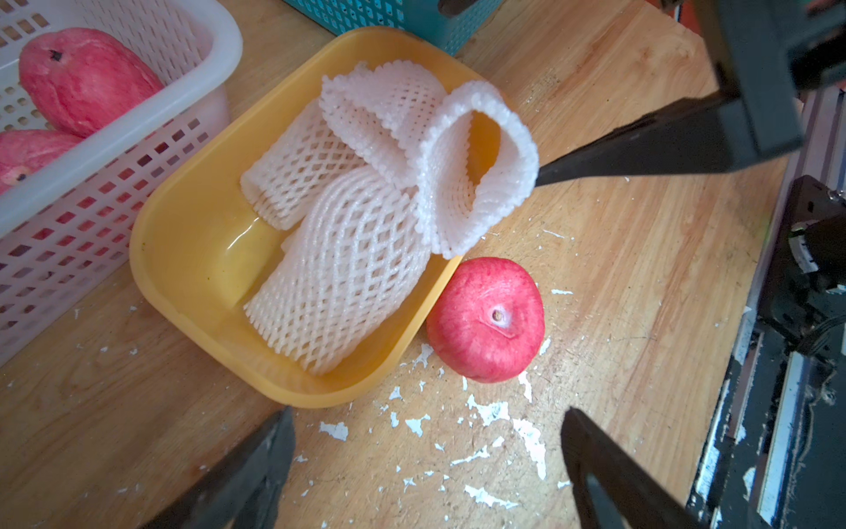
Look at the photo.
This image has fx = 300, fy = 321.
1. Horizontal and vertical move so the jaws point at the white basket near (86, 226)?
Left 0.186 m; up 0.028 m
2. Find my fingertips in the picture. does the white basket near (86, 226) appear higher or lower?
Higher
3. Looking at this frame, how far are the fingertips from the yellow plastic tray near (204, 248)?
Approx. 0.198 m
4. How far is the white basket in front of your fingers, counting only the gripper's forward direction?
Approx. 0.088 m
